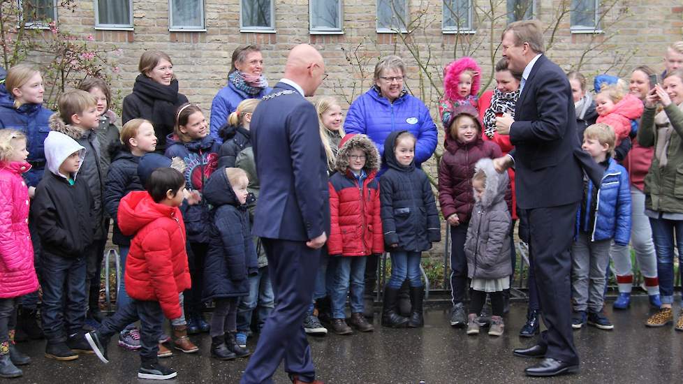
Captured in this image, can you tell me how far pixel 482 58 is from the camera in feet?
34.2

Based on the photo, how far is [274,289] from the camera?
5.21 meters

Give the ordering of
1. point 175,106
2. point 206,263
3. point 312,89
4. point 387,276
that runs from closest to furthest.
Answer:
point 312,89 → point 206,263 → point 175,106 → point 387,276

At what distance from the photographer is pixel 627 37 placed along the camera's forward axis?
10648 mm

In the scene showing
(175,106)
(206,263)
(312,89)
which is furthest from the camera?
(175,106)

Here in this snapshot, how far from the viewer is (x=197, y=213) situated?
21.3ft

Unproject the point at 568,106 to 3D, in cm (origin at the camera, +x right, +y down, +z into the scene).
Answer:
(160, -60, 564)

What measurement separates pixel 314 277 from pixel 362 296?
2.08 metres

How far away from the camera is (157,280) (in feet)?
18.3

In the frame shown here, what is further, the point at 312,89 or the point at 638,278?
the point at 638,278

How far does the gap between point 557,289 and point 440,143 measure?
4986mm

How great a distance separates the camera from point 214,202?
620 centimetres

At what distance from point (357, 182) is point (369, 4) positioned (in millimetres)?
4019

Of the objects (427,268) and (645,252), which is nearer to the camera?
(645,252)

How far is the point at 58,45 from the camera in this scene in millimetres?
9438

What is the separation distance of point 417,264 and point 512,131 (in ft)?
6.44

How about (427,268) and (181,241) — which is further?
(427,268)

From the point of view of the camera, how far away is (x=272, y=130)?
490 centimetres

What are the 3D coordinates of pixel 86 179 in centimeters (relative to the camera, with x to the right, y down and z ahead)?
(-206, -10, 650)

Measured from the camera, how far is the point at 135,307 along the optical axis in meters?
5.77

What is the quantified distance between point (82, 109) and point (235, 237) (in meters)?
1.67

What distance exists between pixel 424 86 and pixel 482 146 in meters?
3.33

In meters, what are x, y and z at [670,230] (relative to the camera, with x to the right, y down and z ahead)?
(2.94, 0.35, 7.17)
